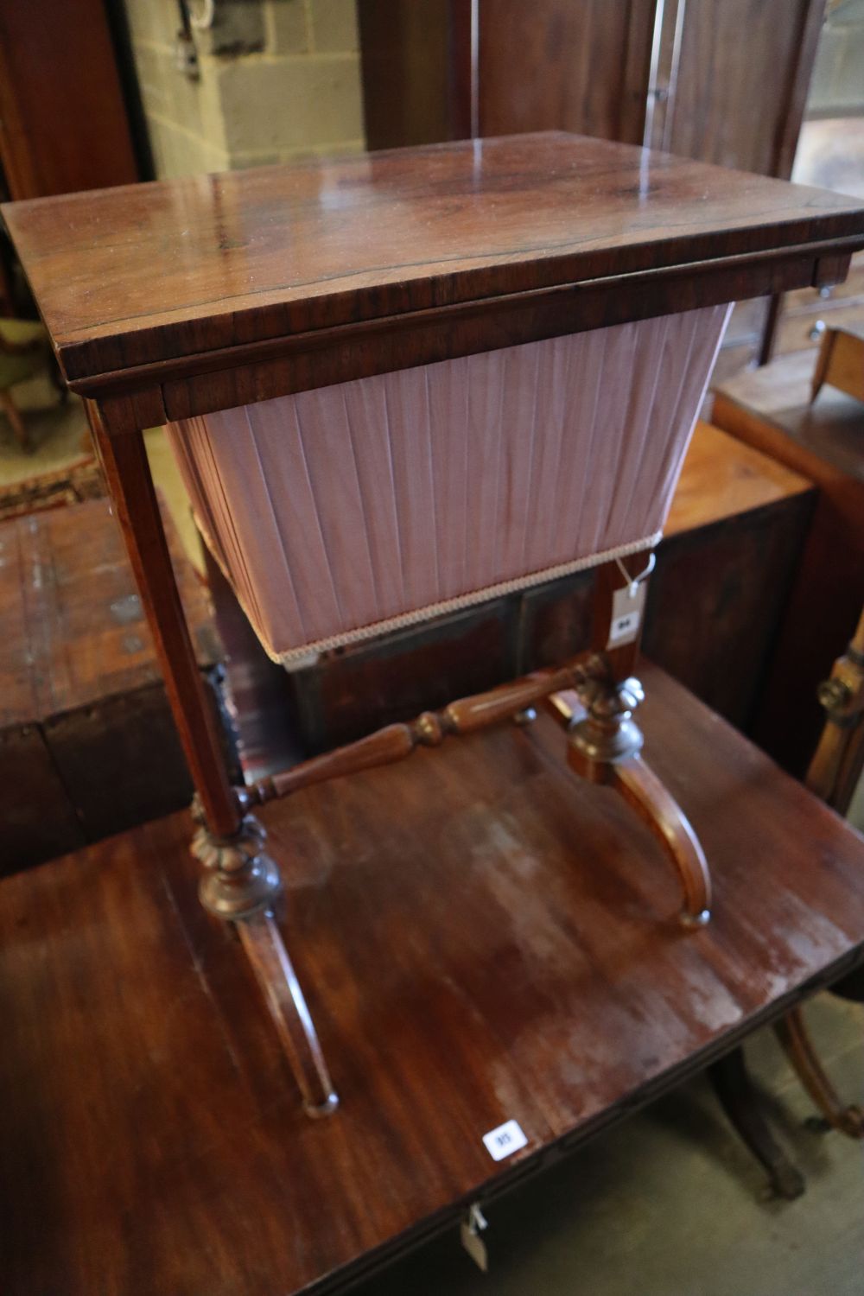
> Sanity check: how long is the turned wood support near (200, 738) really? Round it.
Roughly 61 centimeters
> Checking: how far is the turned wood support near (200, 738) from my camera right now? Round it.
Roughly 91 centimeters
> Estimate the true distance between the pink pleated fabric near (444, 477) and the turned wood support near (200, 738). Round it.
Roughly 28 centimeters
